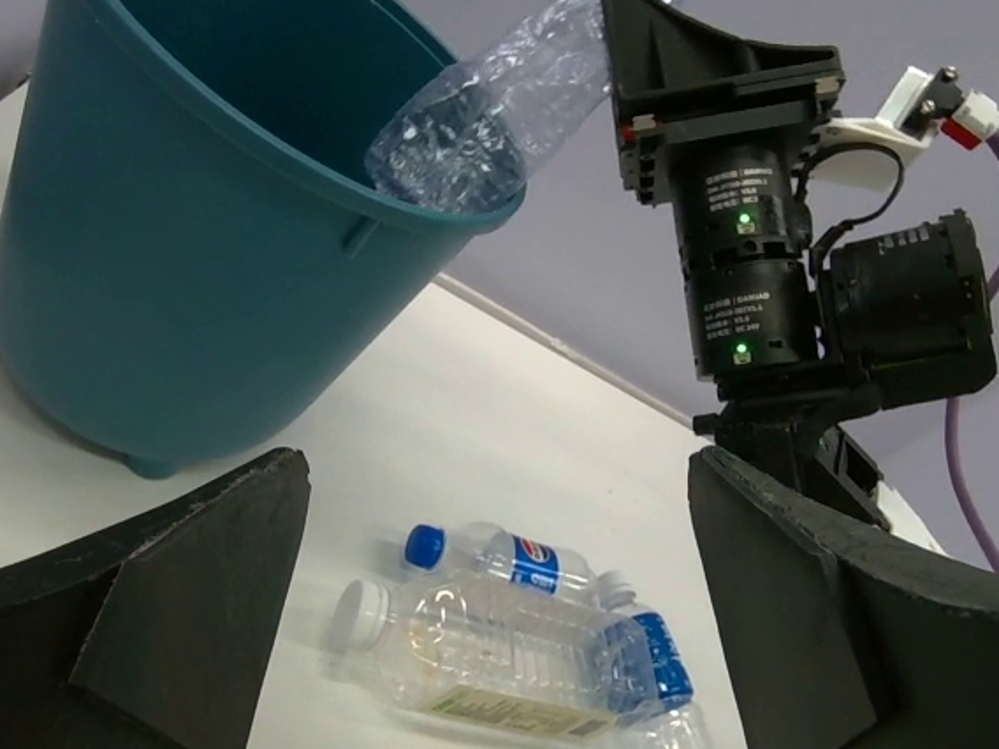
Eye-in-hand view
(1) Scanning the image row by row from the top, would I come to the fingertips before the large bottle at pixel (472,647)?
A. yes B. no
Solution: A. yes
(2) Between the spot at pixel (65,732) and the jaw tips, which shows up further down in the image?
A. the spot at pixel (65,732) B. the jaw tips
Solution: A. the spot at pixel (65,732)
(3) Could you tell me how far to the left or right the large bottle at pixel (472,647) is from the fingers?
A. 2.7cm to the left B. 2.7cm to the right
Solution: A. 2.7cm to the left
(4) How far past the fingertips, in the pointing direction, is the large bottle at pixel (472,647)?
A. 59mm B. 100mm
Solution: A. 59mm
